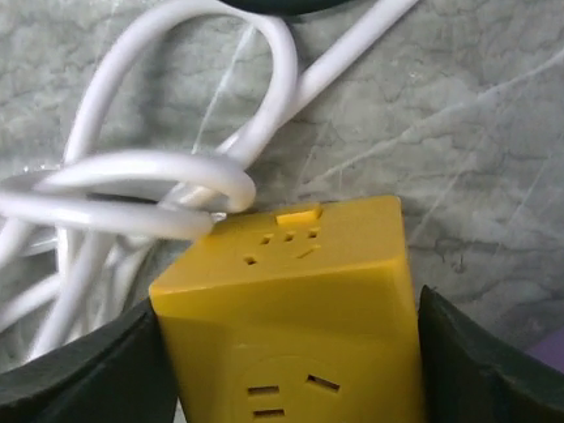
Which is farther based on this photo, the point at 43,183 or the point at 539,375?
the point at 43,183

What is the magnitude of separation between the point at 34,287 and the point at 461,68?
15.4 centimetres

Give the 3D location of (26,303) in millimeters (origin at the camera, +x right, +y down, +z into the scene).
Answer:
(-88, 32, 182)

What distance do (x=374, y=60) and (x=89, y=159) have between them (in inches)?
3.25

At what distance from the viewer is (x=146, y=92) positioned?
0.542ft

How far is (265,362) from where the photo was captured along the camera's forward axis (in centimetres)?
11.3

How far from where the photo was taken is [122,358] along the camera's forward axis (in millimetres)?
98

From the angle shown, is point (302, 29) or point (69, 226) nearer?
point (69, 226)

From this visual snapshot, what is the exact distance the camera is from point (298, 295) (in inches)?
4.21

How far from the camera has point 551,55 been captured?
139 mm

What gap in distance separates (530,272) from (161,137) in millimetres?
125

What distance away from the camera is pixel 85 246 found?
6.07 inches

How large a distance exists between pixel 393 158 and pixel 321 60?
0.118ft

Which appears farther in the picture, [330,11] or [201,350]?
[330,11]

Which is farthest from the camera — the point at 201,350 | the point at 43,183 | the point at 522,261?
the point at 522,261

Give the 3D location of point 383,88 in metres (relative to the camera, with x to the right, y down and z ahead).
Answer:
(0.030, -0.036, 0.151)

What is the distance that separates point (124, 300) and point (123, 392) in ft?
0.269

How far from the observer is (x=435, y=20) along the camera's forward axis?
143 mm

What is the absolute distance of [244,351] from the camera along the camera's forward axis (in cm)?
11.3

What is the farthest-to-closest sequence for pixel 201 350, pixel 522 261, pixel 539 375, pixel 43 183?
pixel 522 261 > pixel 43 183 > pixel 201 350 > pixel 539 375

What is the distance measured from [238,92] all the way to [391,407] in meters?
0.101

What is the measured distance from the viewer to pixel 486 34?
141 millimetres

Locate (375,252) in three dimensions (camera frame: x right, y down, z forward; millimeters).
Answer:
(20, 9, 109)
